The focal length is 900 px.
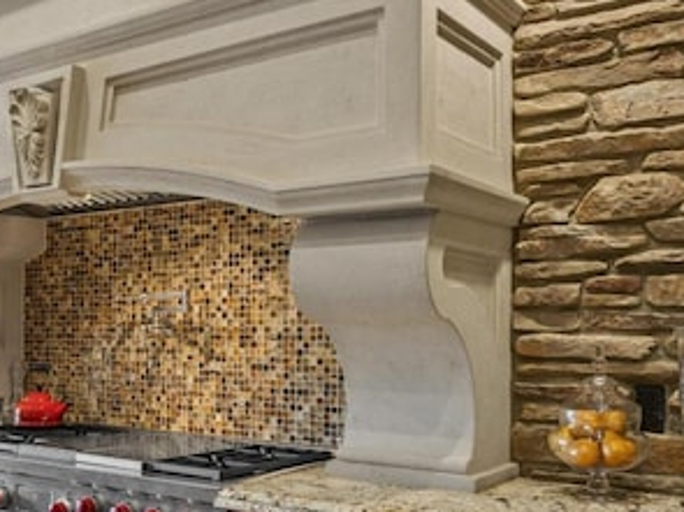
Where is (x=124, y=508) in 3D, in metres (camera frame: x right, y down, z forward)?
(-0.62, 0.73, 2.48)

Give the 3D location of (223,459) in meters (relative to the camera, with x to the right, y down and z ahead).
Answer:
(-0.35, 0.61, 2.62)

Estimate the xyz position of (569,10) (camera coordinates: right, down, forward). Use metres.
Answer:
(0.61, -0.67, 2.69)

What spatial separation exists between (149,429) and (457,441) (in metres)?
1.46

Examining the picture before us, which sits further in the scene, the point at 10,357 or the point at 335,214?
the point at 10,357

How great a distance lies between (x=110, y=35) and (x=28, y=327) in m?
1.56

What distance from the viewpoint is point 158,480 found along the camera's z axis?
245 cm

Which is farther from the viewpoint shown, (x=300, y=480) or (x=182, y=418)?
(x=182, y=418)

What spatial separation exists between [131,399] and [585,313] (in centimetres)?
177

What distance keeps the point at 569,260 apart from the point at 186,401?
1.47 metres

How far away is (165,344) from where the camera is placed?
3381mm

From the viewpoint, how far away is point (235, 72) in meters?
2.56

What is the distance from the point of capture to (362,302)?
2.37 m

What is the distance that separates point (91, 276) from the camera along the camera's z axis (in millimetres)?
3624

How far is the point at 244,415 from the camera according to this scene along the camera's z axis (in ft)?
10.4

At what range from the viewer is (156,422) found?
133 inches

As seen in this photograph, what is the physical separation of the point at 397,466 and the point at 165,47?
54.0 inches

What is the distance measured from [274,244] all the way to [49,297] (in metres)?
1.20

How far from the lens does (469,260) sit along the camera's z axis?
2.52 meters

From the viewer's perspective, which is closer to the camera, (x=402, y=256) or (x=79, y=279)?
(x=402, y=256)

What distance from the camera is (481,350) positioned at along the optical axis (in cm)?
247
